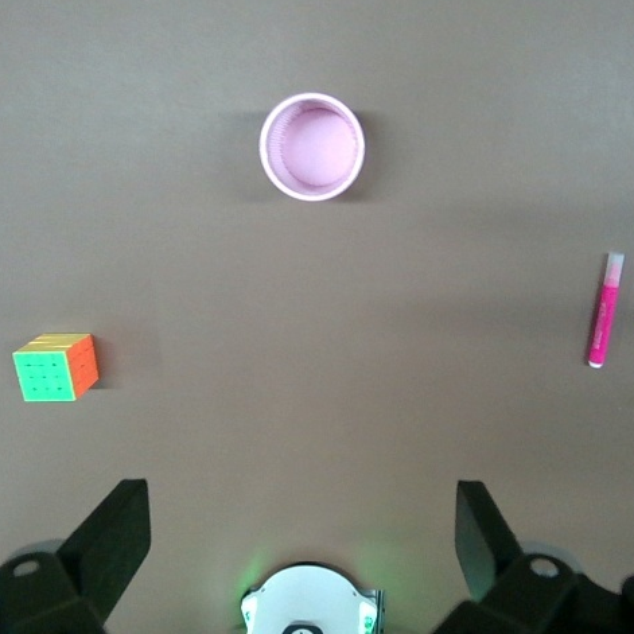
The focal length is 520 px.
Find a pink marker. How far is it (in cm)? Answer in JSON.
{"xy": [598, 350], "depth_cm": 59.0}
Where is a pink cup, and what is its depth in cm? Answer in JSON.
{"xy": [311, 139], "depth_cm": 53.3}
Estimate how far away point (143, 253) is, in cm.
58.3
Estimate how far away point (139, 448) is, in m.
0.66
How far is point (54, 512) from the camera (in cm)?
69.9
